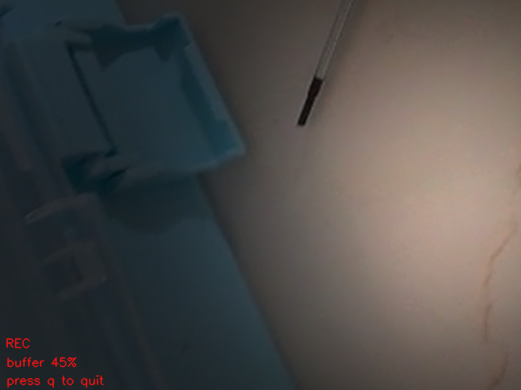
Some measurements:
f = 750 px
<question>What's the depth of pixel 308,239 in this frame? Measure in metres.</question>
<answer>About 0.219 m.</answer>
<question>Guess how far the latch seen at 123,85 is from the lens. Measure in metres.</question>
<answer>About 0.183 m.</answer>
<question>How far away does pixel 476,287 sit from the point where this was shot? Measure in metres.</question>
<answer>About 0.199 m.</answer>
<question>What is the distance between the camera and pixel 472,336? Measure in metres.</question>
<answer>About 0.202 m.</answer>
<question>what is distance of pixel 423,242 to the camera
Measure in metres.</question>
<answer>About 0.204 m.</answer>
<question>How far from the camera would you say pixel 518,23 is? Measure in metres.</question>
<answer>About 0.188 m.</answer>
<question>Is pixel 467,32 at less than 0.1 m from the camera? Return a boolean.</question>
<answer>False</answer>
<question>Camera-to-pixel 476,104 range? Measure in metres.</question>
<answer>About 0.194 m.</answer>
